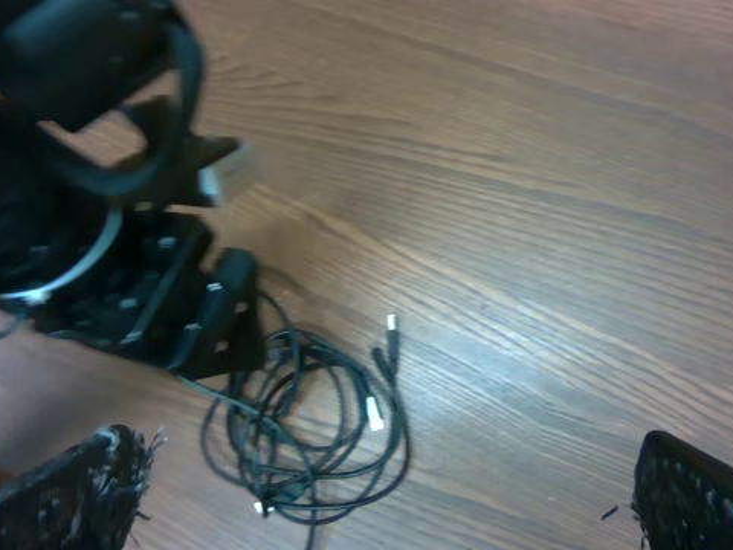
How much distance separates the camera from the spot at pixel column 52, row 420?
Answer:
Approx. 486 mm
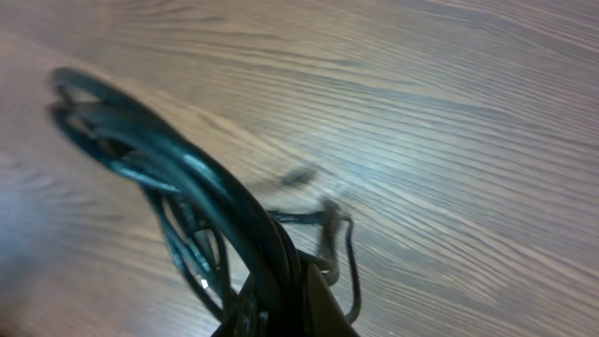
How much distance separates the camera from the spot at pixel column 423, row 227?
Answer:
Approx. 324 mm
